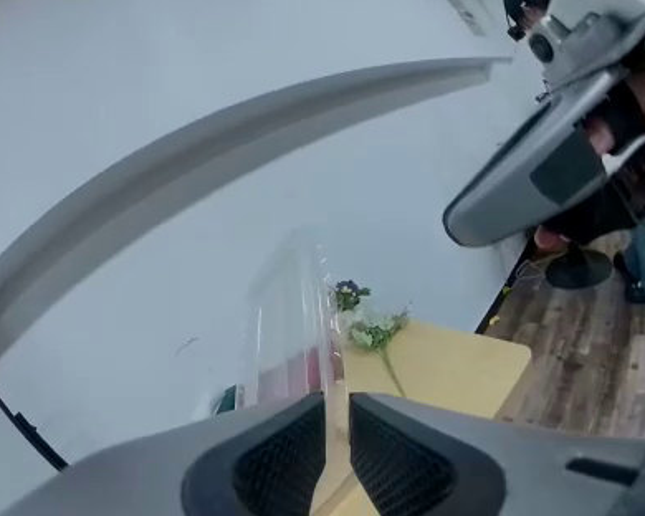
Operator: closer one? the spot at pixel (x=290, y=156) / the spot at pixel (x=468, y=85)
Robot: spot at pixel (x=290, y=156)
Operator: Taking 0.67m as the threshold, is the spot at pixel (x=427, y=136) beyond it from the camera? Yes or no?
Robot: yes
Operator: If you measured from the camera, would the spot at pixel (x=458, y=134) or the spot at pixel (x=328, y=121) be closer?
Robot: spot at pixel (x=328, y=121)
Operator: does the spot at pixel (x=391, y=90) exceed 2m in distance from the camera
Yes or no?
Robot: no
